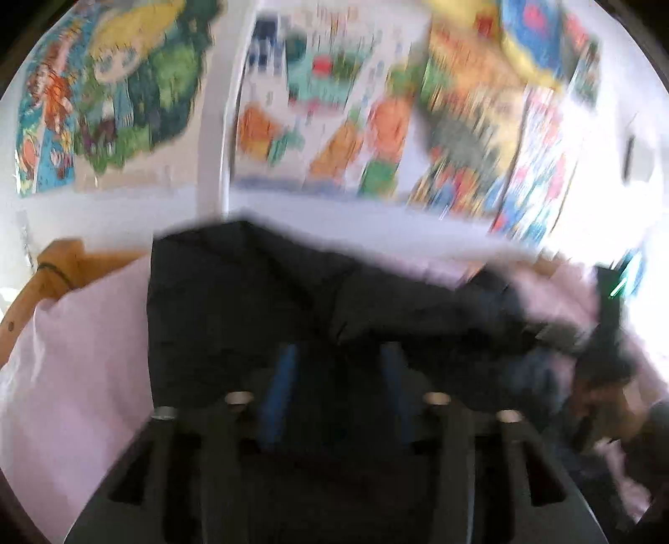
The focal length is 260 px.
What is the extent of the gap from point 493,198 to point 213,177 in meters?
0.544

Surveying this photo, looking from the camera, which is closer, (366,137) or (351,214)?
(366,137)

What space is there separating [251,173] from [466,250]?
0.470m

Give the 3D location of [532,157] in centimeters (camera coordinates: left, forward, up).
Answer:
(-46.2, 41.5, 28.9)

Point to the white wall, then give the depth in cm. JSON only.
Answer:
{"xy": [335, 218], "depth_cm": 41.7}

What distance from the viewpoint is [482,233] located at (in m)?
0.512

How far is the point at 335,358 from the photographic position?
19.8cm

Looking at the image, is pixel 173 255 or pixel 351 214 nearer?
pixel 173 255

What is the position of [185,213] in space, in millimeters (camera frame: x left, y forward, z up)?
(238, 345, 108)

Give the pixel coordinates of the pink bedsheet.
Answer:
[80,356]

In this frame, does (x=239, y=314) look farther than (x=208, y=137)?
No

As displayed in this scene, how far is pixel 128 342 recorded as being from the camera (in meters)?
0.163

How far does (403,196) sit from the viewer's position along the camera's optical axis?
1.384 ft

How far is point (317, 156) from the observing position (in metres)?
0.339

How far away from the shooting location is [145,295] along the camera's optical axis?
20.7 centimetres

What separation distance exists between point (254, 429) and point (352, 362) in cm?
14.1

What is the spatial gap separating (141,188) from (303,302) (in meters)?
0.326

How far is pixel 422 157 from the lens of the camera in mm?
385

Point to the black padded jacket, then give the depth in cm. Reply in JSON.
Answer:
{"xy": [251, 301], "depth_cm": 20.8}

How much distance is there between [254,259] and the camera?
0.796 feet
